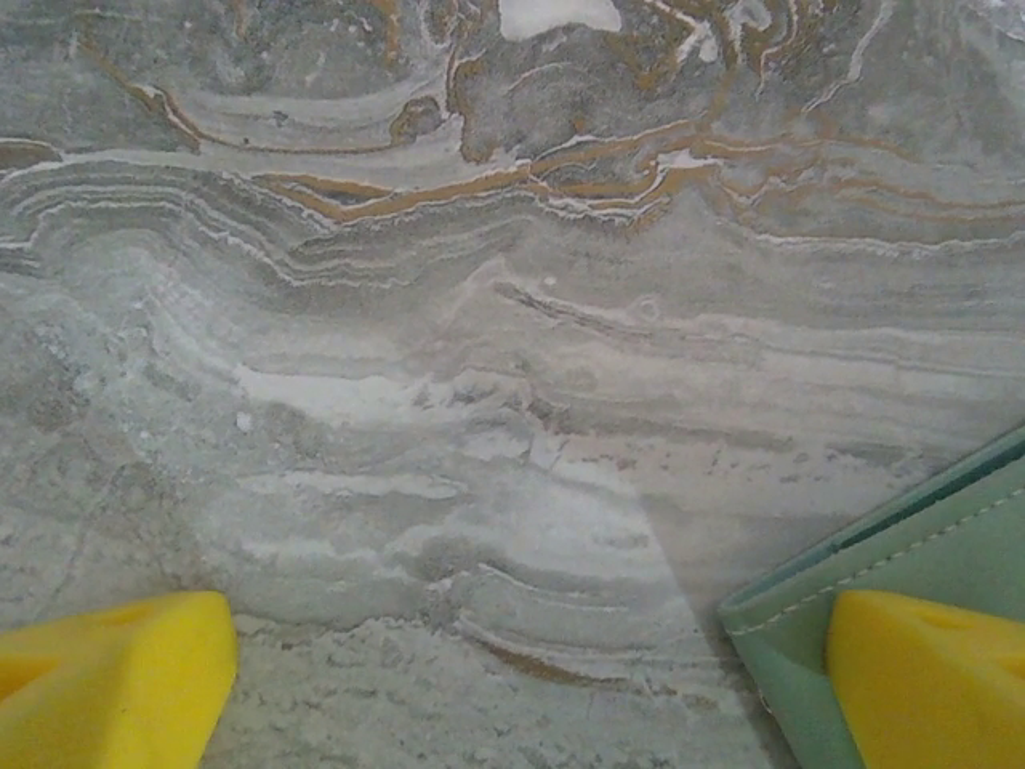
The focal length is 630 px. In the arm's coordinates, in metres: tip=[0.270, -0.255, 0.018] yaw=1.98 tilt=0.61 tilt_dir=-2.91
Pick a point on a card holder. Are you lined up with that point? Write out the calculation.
Card holder: at (945, 543)
Where the gripper would land, going straight down: (525, 615)
Offset right in the picture ≈ 0.067 m
Offset up in the picture ≈ 0.010 m
Picture right, in the arm's axes = (cos(yaw), sin(yaw)) = (cos(1.98), sin(1.98)) = (-0.398, 0.917)
Picture up, in the arm's axes = (-sin(yaw), cos(yaw)) = (-0.917, -0.398)
Move = offset right × picture right + offset up × picture up = 0.067 × (-0.398, 0.917) + 0.010 × (-0.917, -0.398) = (-0.036, 0.057) m
New position = tip + move = (0.270, -0.255) + (-0.036, 0.057) = (0.234, -0.198) m
Length of the move = √((-0.036)² + 0.057²) = 0.067 m
Lined up (within 0.02 m)? 0.067 ≥ 0.02, so no
